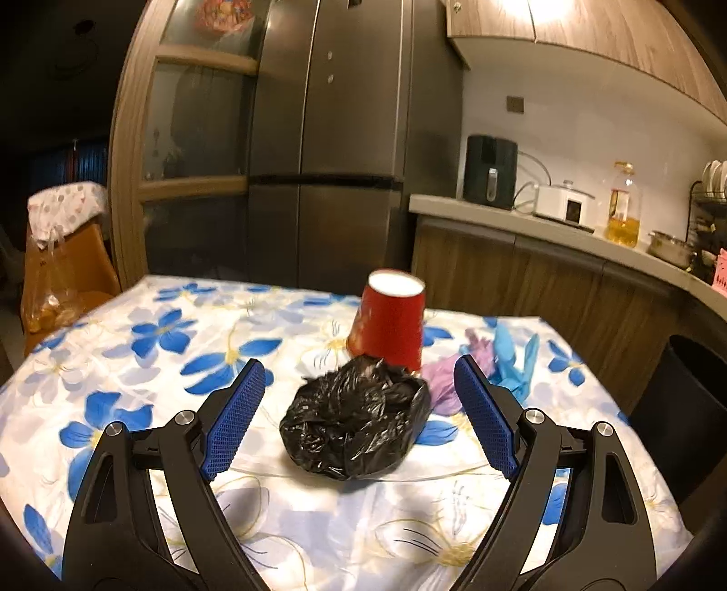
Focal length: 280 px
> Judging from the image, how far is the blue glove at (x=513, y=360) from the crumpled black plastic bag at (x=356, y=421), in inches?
6.0
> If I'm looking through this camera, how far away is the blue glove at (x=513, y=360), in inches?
8.3
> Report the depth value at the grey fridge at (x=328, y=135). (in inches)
31.1
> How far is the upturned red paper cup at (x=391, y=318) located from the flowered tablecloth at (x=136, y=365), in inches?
10.0
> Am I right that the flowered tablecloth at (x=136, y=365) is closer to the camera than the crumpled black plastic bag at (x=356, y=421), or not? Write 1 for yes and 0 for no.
0
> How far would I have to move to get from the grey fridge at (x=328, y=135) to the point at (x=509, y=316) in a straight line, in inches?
31.7
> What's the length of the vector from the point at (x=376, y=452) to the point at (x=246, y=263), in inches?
48.9
